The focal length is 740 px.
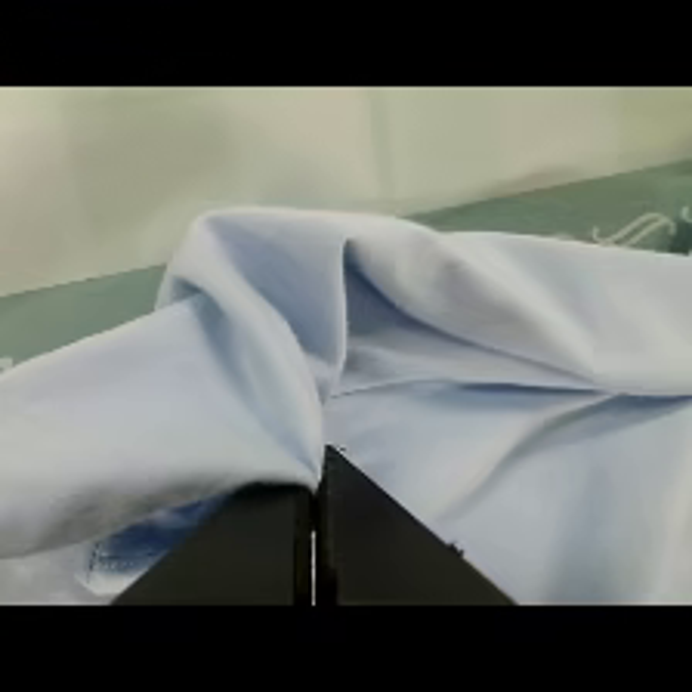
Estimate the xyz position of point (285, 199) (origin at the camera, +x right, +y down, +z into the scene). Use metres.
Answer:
(-0.010, -0.043, 0.201)

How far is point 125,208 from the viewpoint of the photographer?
188 millimetres

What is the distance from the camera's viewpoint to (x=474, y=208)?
0.721 ft

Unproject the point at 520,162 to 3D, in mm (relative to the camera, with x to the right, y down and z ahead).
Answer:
(59, -58, 221)

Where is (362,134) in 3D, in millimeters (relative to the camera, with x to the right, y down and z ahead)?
(11, -61, 204)

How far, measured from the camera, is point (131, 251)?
7.52 inches

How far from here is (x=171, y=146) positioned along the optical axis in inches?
7.43

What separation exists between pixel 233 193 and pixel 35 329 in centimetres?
6.2

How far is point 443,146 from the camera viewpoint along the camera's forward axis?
0.212 m

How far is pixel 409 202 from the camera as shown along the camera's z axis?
213 millimetres

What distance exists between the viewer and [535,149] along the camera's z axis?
0.729 ft

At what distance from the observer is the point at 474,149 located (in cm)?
21.6

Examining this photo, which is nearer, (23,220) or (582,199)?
(23,220)

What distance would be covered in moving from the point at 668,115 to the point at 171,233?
161mm

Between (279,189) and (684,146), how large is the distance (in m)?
0.136

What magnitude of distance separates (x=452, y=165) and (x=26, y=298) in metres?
0.122

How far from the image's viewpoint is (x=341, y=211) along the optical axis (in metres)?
0.207

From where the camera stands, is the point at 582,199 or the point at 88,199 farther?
the point at 582,199

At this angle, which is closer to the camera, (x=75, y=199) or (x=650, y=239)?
(x=75, y=199)
